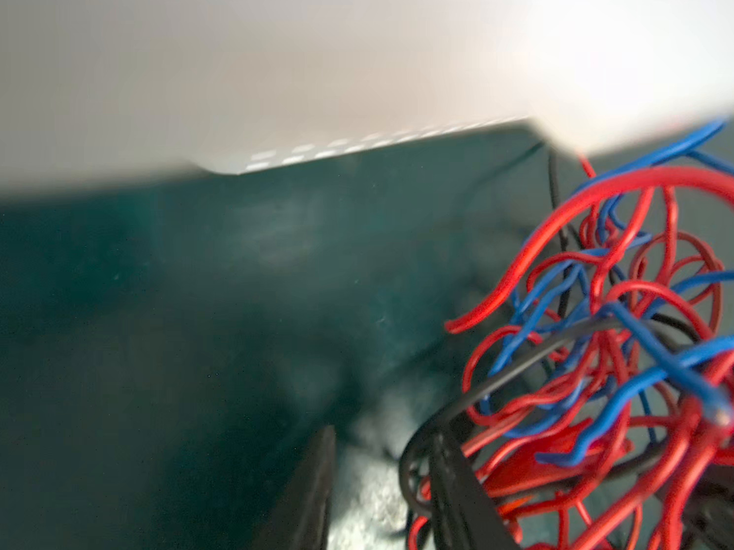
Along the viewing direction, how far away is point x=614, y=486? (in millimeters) 155
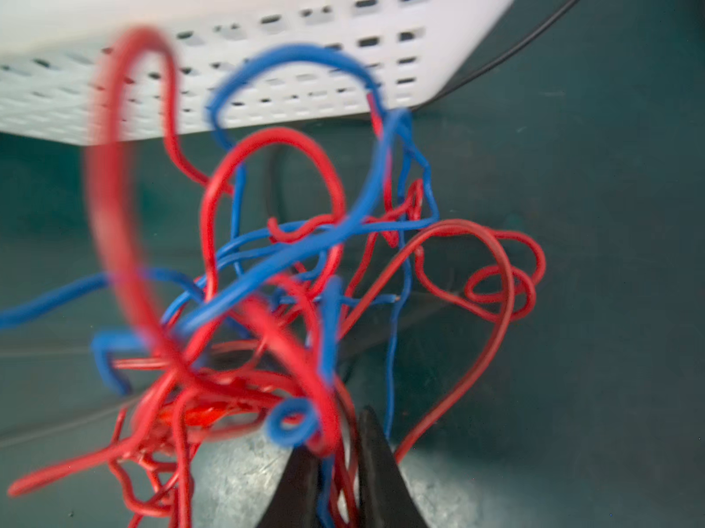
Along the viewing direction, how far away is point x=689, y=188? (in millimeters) 116
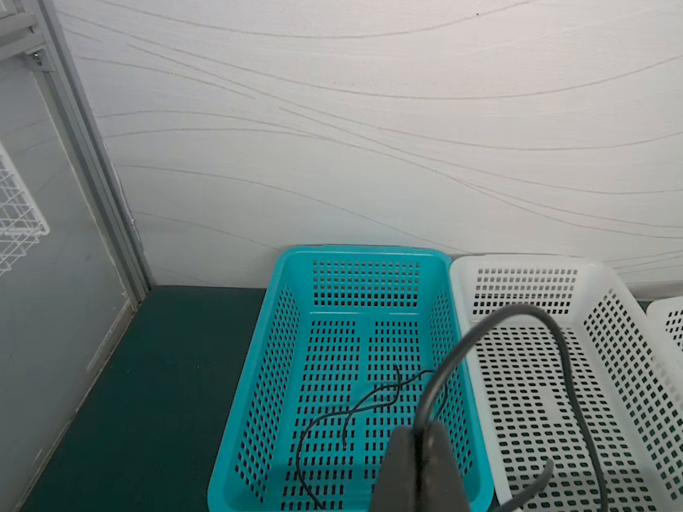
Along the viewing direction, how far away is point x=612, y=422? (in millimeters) 521
